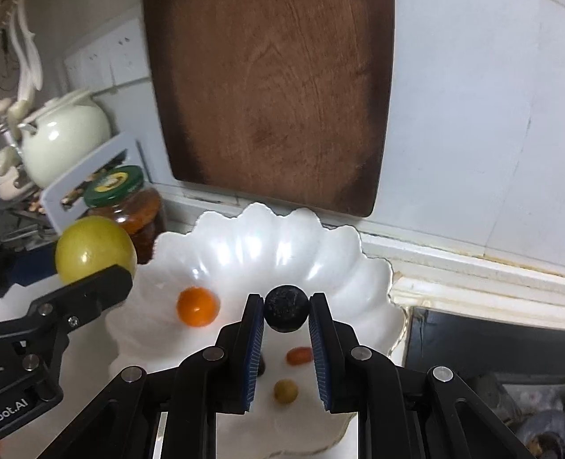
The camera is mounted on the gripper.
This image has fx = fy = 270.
[request] Where along the depth axis is the spot at <154, 142>, counting from the camera? No need to be exact. Tell me briefly.
[reply] Looks like 37 cm.
[request] Which is farther away in this picture, the spot at <447, 51> or the spot at <341, 240>? Tell me briefly.
[reply] The spot at <341, 240>, by depth.
[request] Range to the spot at <155, 198>? No need to be exact. Tell me briefly.
[reply] It's roughly 30 cm from the lens.
